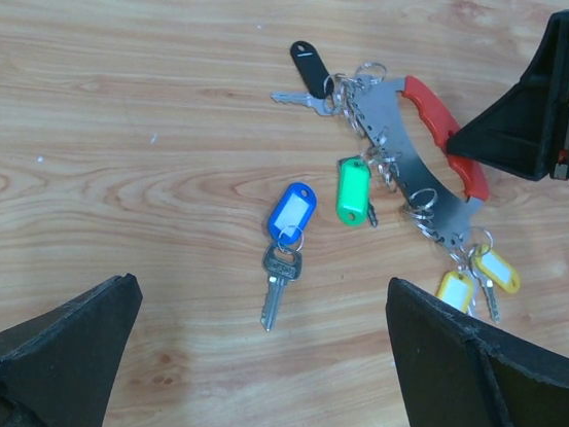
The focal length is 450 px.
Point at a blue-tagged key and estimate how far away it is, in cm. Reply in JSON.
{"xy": [293, 210], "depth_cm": 28.5}
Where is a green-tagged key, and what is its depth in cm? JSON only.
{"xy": [351, 209], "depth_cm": 29.9}
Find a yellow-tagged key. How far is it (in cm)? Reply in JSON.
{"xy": [457, 284], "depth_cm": 31.9}
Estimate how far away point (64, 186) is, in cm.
24.2
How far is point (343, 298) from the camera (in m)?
0.29
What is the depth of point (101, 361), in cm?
12.2
